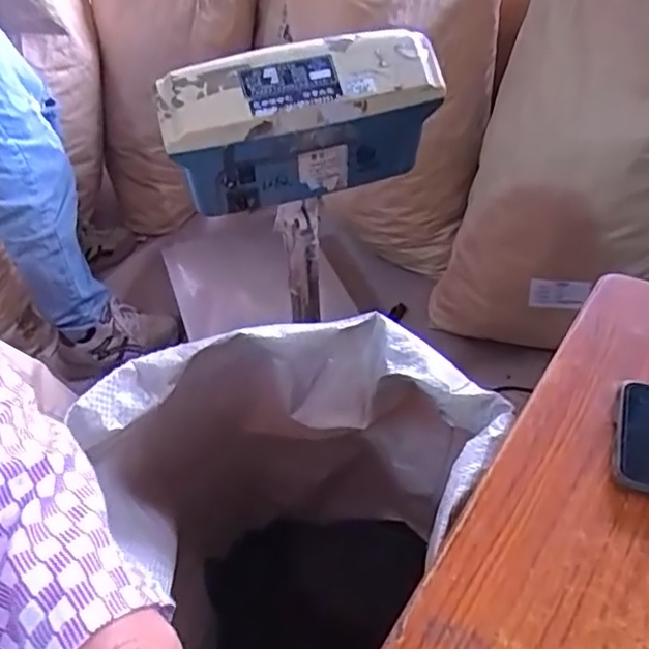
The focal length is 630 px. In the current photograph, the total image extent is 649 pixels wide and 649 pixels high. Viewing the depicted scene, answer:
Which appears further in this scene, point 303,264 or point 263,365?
point 303,264

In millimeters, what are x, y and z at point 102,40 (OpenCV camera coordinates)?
(-447, -572, 1246)

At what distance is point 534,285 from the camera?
1.023 metres

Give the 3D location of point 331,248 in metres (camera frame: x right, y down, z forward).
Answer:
(0.016, -0.173, 1.443)

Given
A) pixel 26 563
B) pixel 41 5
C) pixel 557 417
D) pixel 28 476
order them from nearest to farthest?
pixel 26 563
pixel 28 476
pixel 557 417
pixel 41 5

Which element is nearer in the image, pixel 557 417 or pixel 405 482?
pixel 557 417

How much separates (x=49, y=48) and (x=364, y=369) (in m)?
0.960

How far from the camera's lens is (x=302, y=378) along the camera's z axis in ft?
1.800

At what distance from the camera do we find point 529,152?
3.246 ft

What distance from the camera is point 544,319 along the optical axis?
1068 mm

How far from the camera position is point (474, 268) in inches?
44.31

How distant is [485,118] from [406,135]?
0.541 metres

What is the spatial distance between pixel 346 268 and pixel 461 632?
1151 mm

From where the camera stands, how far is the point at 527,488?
14.79 inches

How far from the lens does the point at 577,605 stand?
0.334m

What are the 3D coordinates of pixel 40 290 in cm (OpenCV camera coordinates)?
(-48.4, -5.8, 105.6)

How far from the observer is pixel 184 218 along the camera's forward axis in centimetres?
142.4

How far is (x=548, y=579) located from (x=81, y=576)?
236 mm

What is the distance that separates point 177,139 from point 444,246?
2.609 feet

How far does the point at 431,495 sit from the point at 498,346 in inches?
21.02

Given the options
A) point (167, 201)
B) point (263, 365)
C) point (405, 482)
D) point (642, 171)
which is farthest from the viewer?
point (167, 201)

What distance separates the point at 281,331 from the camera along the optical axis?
51.4 cm

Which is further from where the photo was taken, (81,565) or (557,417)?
(557,417)
